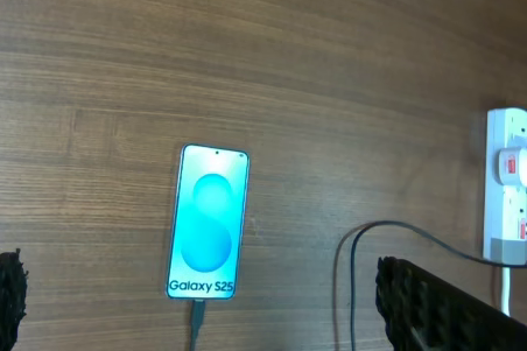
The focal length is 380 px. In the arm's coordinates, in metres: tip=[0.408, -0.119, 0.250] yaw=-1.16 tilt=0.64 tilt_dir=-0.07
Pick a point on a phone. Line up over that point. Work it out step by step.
Phone: at (213, 169)
Going straight down, the gripper lands at: (111, 205)
Error right in the image ≈ 0.096 m
Error up in the image ≈ 0.035 m
Image right, in the arm's axes = (cos(yaw), sin(yaw)) = (cos(-1.16), sin(-1.16)) = (0.399, -0.917)
Image up, in the arm's axes = (-sin(yaw), cos(yaw)) = (0.917, 0.399)
Move = error right × image right + error up × image up = 0.096 × (0.399, -0.917) + 0.035 × (0.917, 0.399) = (0.070, -0.074) m
New position = tip + move = (0.408, -0.119) + (0.070, -0.074) = (0.478, -0.193) m
Distance to move = √(0.070² + (-0.074)²) = 0.102 m
Lined up to begin with (within 0.02 m)? 0.102 ≥ 0.02, so no
